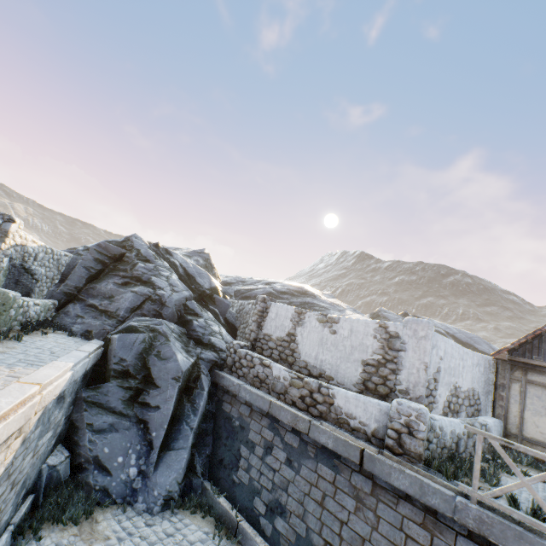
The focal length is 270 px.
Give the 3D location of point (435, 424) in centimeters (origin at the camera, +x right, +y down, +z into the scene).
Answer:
(373, 348, 627)

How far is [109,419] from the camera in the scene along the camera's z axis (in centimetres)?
773

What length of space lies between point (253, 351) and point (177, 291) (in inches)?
159

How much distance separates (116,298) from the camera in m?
10.7

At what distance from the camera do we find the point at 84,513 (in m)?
6.50

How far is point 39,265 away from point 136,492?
8.81m

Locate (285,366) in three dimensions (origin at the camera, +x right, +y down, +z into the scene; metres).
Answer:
(0.44, 3.31, 9.67)

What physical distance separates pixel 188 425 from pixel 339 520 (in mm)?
4863

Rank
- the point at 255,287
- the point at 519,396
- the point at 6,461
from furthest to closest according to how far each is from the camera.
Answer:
the point at 255,287, the point at 519,396, the point at 6,461

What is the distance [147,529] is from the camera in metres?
6.53

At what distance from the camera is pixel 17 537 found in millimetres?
5484

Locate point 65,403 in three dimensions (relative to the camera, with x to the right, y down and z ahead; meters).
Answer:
(-5.06, 3.17, 6.65)

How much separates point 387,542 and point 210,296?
33.5 feet

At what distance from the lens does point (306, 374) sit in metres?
8.99

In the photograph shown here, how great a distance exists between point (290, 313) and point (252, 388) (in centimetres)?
295

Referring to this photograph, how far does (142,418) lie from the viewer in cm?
821

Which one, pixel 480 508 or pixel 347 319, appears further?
pixel 347 319

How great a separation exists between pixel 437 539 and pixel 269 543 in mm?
3830

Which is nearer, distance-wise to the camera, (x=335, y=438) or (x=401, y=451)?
(x=401, y=451)

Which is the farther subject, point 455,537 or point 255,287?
point 255,287

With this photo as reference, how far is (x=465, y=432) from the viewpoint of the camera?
7246 mm

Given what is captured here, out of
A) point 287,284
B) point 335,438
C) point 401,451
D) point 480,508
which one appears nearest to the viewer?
point 480,508

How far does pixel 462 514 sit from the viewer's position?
4.67 m
